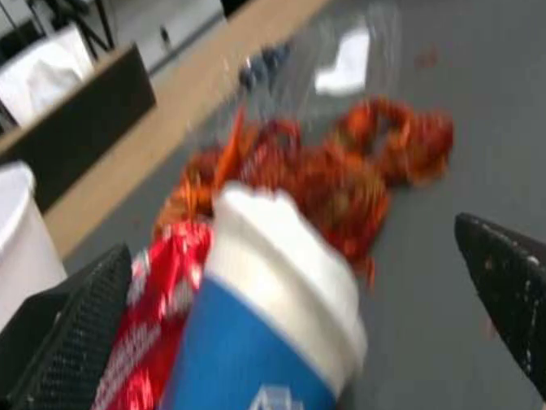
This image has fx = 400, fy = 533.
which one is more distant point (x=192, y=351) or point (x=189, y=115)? point (x=189, y=115)
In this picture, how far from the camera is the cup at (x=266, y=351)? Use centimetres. 14.2 cm
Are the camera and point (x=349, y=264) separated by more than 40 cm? no
